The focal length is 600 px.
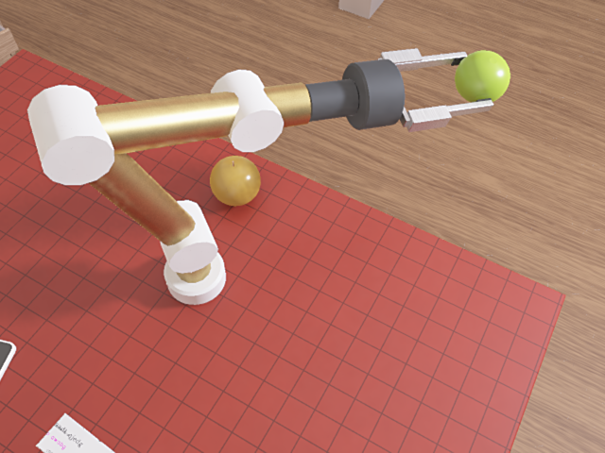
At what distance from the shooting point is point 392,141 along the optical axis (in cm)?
220.0

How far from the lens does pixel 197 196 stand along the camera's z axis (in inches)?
37.13

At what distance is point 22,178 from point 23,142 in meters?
0.081

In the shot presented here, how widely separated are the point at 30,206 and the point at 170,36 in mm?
1762

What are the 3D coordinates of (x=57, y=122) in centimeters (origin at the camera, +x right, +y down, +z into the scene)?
(-21.7, -9.2, 52.6)

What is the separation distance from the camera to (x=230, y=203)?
0.903 metres

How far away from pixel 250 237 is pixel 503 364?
40.1cm

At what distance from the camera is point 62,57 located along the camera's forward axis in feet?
7.949

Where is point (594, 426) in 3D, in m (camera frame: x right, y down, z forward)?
(0.799, 0.548, 1.632)

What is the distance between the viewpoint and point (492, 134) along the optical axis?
222.7cm

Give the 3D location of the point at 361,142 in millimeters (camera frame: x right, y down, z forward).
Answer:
(218, -312, 2195)

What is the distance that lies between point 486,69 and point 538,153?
1.579 meters

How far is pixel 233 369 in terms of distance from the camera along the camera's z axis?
0.787 meters

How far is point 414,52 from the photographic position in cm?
76.2

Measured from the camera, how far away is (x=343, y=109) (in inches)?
27.55

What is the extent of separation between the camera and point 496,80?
73.8cm

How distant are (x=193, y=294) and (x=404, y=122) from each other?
0.361 meters
